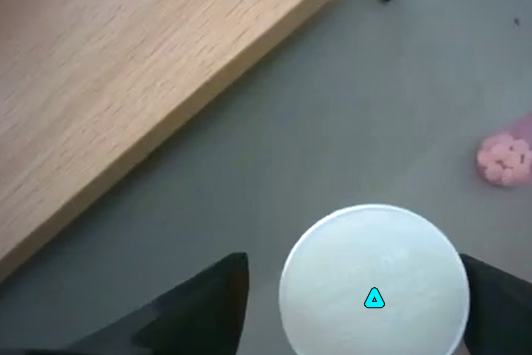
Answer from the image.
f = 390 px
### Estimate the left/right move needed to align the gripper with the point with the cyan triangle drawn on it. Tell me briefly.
0.4 centimeters right or so.

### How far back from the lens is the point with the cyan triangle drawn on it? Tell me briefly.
Estimated at 9.1 centimeters.

